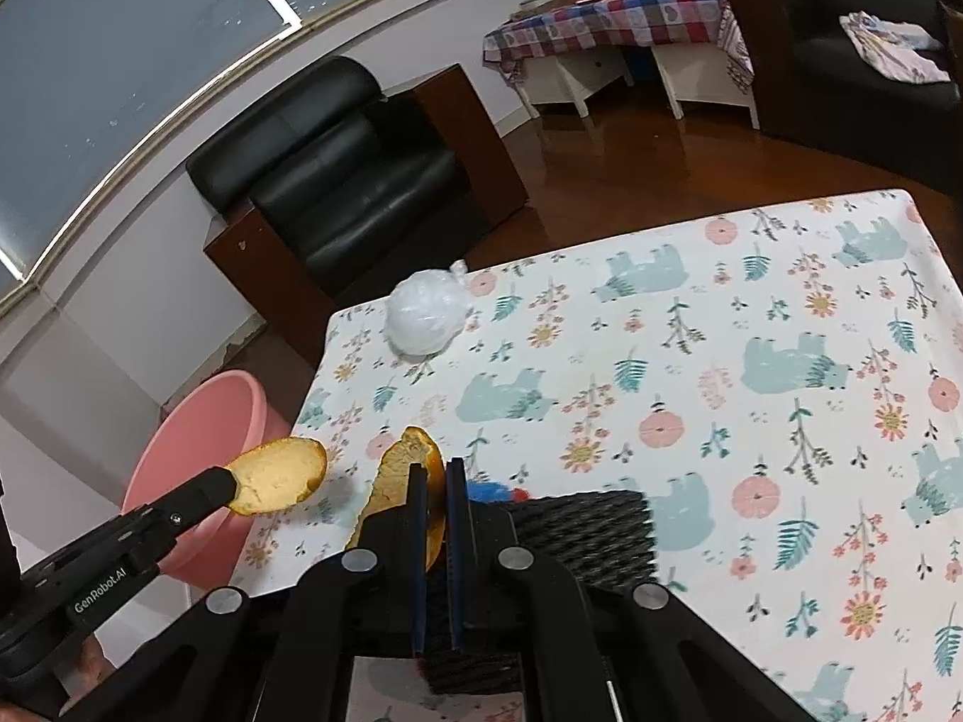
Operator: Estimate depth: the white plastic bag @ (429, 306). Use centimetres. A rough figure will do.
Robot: Somewhere near 29 cm.
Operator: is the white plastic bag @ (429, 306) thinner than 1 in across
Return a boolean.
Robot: False
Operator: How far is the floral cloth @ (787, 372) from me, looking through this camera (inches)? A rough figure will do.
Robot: That's 7 in.
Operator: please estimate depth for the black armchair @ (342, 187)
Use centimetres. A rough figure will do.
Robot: Close to 139 cm.
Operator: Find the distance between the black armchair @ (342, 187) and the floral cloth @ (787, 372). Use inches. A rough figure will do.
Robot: I'd say 57 in.
